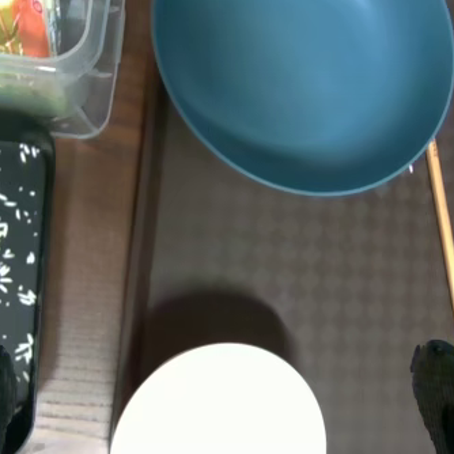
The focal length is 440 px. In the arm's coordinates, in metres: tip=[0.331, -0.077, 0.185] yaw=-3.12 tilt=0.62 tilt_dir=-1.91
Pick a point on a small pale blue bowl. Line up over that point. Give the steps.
Small pale blue bowl: pixel (306, 48)
Going straight down, the gripper lands at: (135, 296)
Error right in the picture: about 0.116 m
Error up in the picture: about 0.178 m
Picture right, in the arm's axes = (cos(yaw), sin(yaw)) = (cos(-3.12), sin(-3.12)) = (-1.000, -0.022)
Picture up, in the arm's axes = (-sin(yaw), cos(yaw)) = (0.022, -1.000)
Move = error right * picture right + error up * picture up = 0.116 * (-1.000, -0.022) + 0.178 * (0.022, -1.000) = (-0.112, -0.181) m
Goal = tip + move = (0.331, -0.077) + (-0.112, -0.181) = (0.219, -0.258) m
Distance to move = sqrt((-0.112)^2 + (-0.181)^2) = 0.213 m
Lined up before moving (within 0.02 m)? 0.213 >= 0.02, so no
